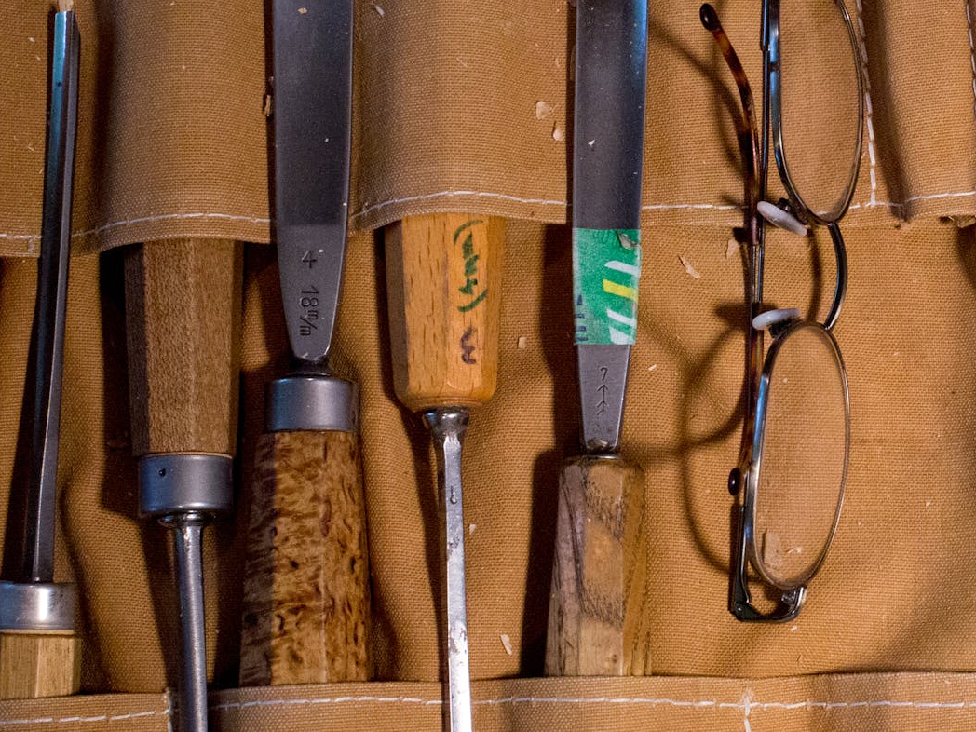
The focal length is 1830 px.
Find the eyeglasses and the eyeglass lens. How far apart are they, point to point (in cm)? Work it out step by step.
Eyeglasses: at (801, 347), depth ≈ 37.4 cm
Eyeglass lens: at (799, 456), depth ≈ 37.7 cm
Difference in the image plane ≈ 2.3 cm
Depth difference = 37.7 − 37.4 = 0.3 cm
Straight-line distance = √(difference in the image plane² + depth difference²) = √(2.3² + 0.3²) = 2.3 cm
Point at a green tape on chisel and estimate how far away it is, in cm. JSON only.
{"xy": [605, 285], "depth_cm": 37.1}
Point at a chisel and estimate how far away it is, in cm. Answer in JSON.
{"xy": [313, 251], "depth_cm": 36.8}
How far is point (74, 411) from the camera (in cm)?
37.7
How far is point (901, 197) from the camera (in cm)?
38.2
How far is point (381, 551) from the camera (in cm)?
37.4
